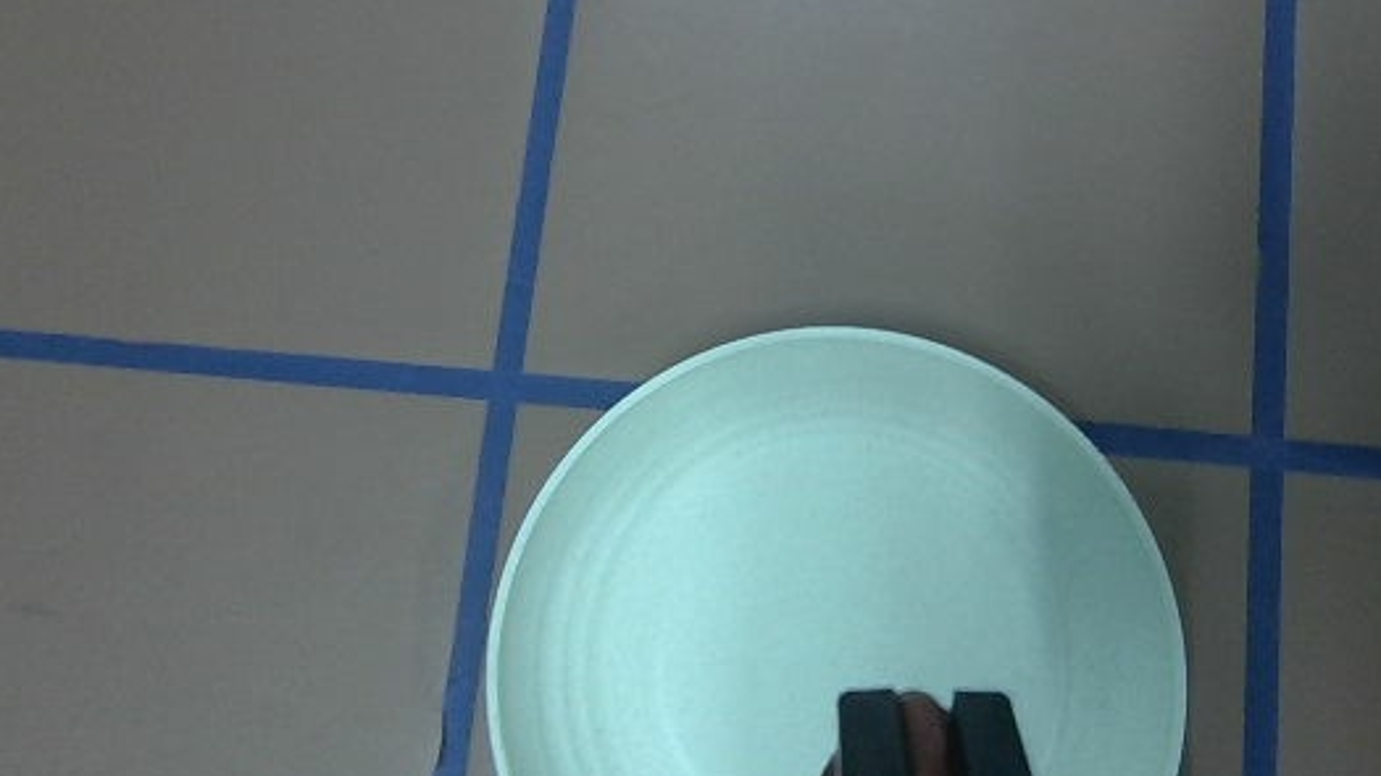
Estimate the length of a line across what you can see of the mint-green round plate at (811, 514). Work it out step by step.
True size ≈ 19.5 cm
Opposite edges: (491, 661), (1154, 547)
Size in the image = √((1154 - 491)² + (661 - 547)²) = 673 px
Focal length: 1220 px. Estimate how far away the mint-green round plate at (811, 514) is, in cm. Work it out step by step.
Distance from the camera = focal length × true size / size in the image = 1220 × 19.5 / 673 = 35.3 cm
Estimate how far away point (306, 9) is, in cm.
42.3
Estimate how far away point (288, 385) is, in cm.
39.9
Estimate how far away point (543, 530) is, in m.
0.36
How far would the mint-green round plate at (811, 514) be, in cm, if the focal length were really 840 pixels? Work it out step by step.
Distance from the camera = focal length × true size / size in the image = 840 × 19.5 / 673 = 24.3 cm
